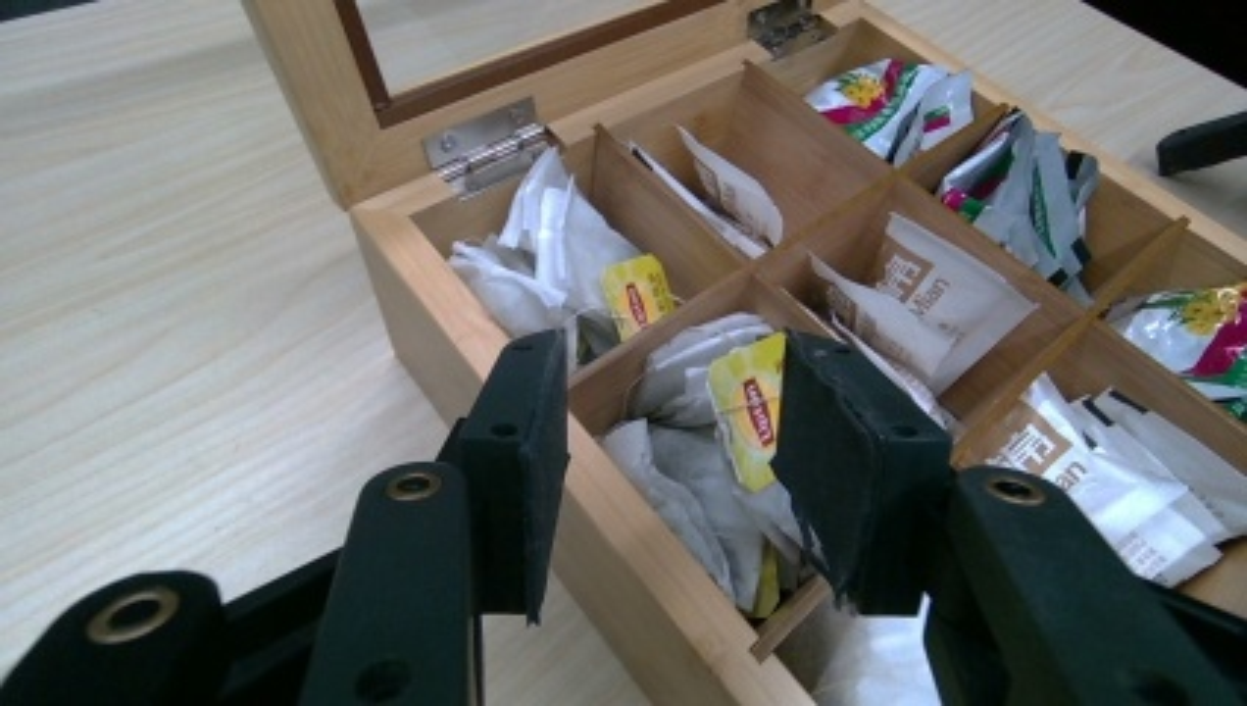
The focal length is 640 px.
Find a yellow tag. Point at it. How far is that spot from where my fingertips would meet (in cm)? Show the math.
Where the fingertips would meet: pixel (678, 395), depth ≈ 11.4 cm
Yellow tag: pixel (745, 375), depth ≈ 13.5 cm
Forward = object depth - fingertip depth = 13.5 - 11.4 = 2.1 cm
Right of the fingertips ≈ 1.6 cm
Down from the fingertips ≈ -0.3 cm
Straight-line distance = √(forward² + right² + down²) = √(2.1² + 1.6² + (-0.3)²) = 2.7 cm
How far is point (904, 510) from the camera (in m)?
0.08
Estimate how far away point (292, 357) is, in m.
0.23
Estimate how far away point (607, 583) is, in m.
0.15
